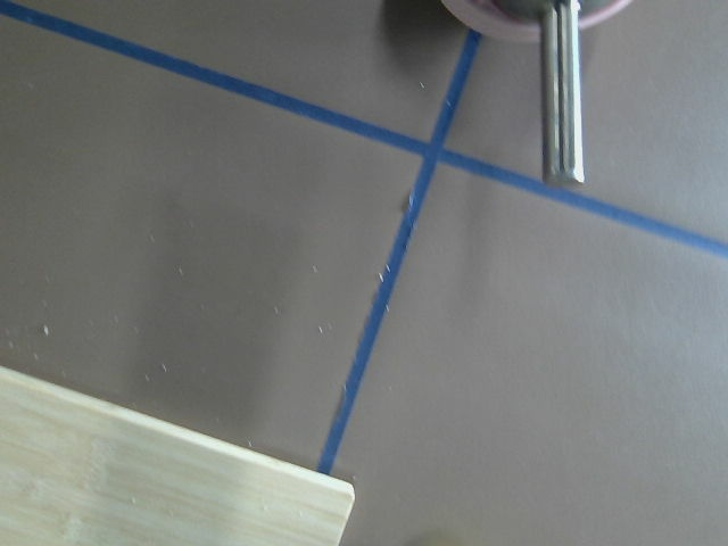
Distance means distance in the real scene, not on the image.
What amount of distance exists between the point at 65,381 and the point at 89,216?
4.56 inches

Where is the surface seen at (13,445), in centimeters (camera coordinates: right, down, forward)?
(-23.4, 11.6, 34.8)

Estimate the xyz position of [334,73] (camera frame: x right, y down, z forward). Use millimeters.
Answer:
(-21, -138, 366)

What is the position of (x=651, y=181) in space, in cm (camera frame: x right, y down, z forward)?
(20.5, -6.4, 37.7)

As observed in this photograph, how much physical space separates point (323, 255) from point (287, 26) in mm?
160

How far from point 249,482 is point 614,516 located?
10.43 inches

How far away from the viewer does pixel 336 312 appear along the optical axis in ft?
1.219

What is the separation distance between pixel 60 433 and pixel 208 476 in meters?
0.102

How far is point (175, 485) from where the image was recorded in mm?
356

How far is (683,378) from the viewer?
0.382m

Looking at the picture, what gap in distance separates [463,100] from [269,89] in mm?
136

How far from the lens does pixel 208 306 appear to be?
36.8cm

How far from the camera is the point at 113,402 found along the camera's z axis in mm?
367

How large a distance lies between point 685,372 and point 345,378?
247mm

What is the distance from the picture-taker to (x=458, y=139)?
37.1 centimetres

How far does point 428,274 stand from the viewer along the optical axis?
1.223 ft

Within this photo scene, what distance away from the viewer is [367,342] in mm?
373

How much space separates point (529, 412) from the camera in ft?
1.242
